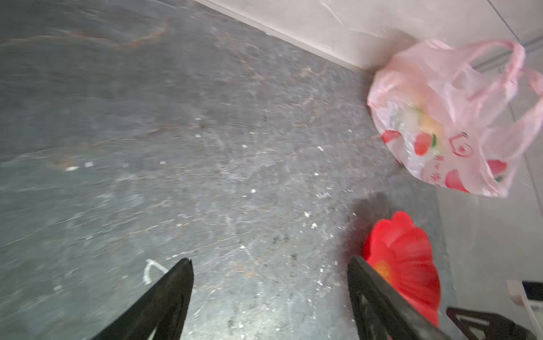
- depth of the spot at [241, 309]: 26.4 cm
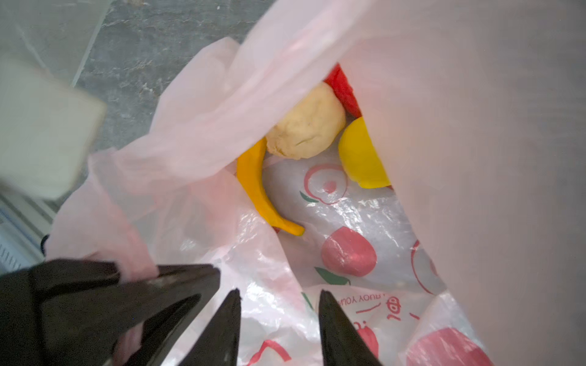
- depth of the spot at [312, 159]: 24.3 cm
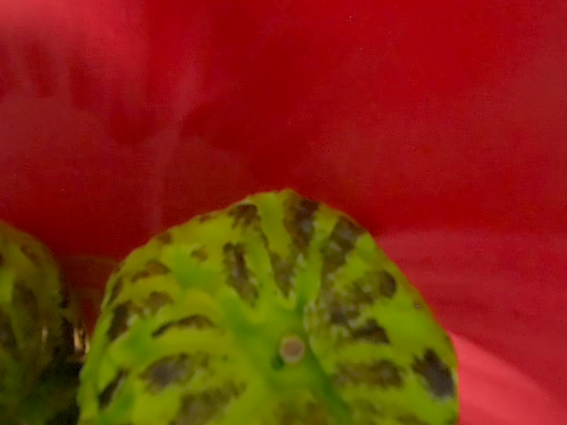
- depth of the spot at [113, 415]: 6.6 cm
